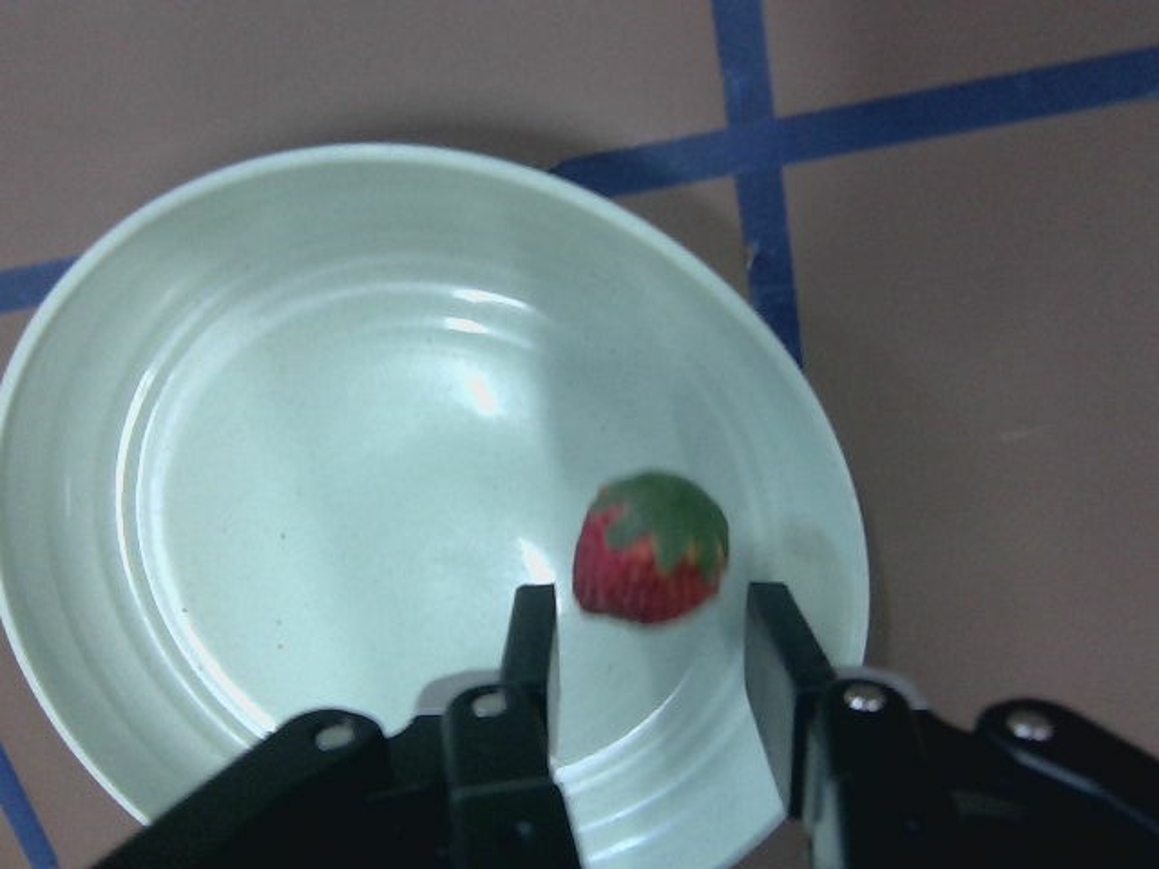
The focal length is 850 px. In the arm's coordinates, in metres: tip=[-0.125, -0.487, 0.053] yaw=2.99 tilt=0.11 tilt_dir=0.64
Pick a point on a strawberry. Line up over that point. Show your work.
Strawberry: at (649, 562)
Going straight down, the gripper lands at: (657, 582)
Gap right in the picture ~ -0.003 m
Gap up in the picture ~ 0.005 m
Picture right, in the arm's axes = (cos(yaw), sin(yaw)) = (cos(2.99), sin(2.99)) = (-0.989, 0.151)
Picture up, in the arm's axes = (-sin(yaw), cos(yaw)) = (-0.151, -0.989)
Move = gap right * picture right + gap up * picture up = -0.003 * (-0.989, 0.151) + 0.005 * (-0.151, -0.989) = (0.002, -0.005) m
Target = tip + move = (-0.125, -0.487) + (0.002, -0.005) = (-0.123, -0.492) m
Length of the move = sqrt(0.002**2 + (-0.005)**2) = 0.005 m
Lined up before moving (within 0.02 m)? 0.005 < 0.02, so yes
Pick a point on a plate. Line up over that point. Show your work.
Plate: at (323, 406)
Going straight down, the gripper lands at: (657, 582)
Gap right in the picture ~ -0.081 m
Gap up in the picture ~ 0.032 m
Picture right, in the arm's axes = (cos(yaw), sin(yaw)) = (cos(2.99), sin(2.99)) = (-0.989, 0.151)
Picture up, in the arm's axes = (-sin(yaw), cos(yaw)) = (-0.151, -0.989)
Move = gap right * picture right + gap up * picture up = -0.081 * (-0.989, 0.151) + 0.032 * (-0.151, -0.989) = (0.075, -0.044) m
Target = tip + move = (-0.125, -0.487) + (0.075, -0.044) = (-0.050, -0.531) m
Length of the move = sqrt(0.075**2 + (-0.044)**2) = 0.087 m
Lined up before moving (within 0.02 m)? 0.087 >= 0.02, so no
